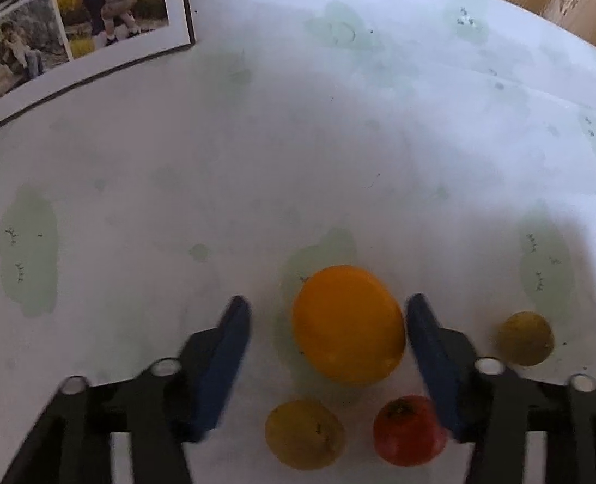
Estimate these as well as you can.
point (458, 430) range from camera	0.065 m
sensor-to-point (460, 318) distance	0.135 m
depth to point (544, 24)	0.219 m
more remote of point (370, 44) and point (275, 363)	Point (370, 44)
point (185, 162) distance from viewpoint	0.153 m
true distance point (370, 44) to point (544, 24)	0.227 m
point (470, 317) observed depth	0.135 m
